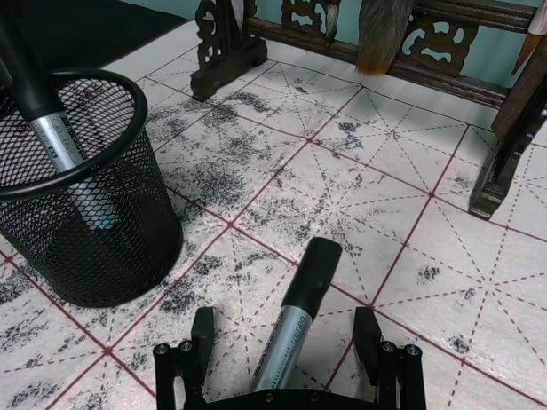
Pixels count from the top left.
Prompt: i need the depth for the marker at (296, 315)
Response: 7 in

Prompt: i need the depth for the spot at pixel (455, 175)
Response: 10 in

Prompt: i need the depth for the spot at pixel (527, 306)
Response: 7 in

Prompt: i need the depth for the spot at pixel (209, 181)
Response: 10 in

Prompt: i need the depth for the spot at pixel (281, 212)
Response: 9 in

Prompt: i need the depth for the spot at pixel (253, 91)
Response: 13 in

